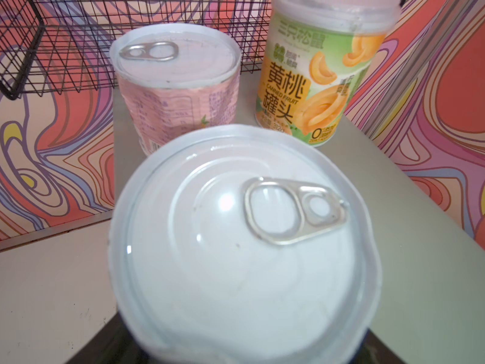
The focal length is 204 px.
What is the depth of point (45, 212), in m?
0.46
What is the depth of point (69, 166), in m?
0.41
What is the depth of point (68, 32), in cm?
27.9
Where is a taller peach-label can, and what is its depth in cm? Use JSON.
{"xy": [316, 72], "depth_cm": 12.5}
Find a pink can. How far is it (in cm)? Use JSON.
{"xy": [178, 85], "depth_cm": 10.1}
